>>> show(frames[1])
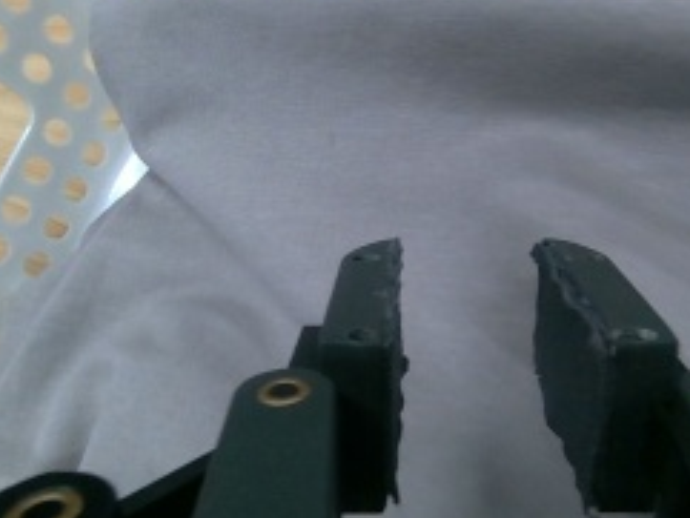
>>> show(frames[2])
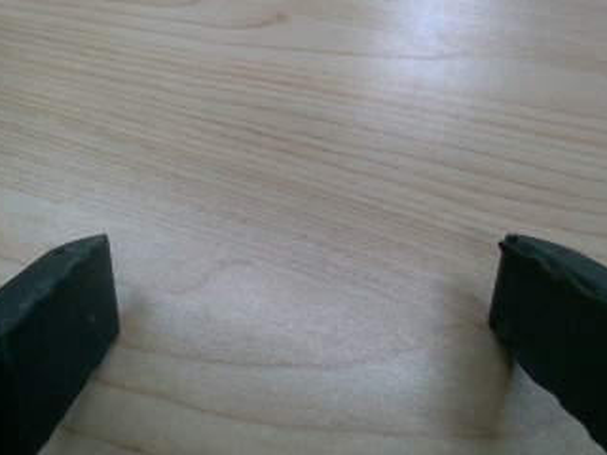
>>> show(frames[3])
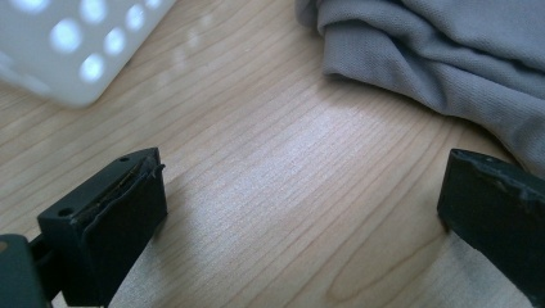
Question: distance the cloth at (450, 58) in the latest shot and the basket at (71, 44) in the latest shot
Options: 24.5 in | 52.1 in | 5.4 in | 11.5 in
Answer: 5.4 in

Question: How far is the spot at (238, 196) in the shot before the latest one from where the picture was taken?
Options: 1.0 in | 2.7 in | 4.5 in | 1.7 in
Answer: 4.5 in

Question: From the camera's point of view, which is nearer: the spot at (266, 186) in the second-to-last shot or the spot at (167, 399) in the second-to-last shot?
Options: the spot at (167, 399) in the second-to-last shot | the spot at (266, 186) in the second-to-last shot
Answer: the spot at (167, 399) in the second-to-last shot

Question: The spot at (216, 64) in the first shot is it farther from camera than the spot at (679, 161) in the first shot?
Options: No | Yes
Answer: Yes

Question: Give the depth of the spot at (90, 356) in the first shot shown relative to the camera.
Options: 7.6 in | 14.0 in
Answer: 7.6 in

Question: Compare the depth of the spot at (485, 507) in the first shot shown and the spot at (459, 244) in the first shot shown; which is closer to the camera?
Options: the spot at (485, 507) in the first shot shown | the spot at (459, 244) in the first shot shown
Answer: the spot at (485, 507) in the first shot shown

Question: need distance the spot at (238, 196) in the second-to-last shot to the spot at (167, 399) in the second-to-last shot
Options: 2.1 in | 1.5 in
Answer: 2.1 in

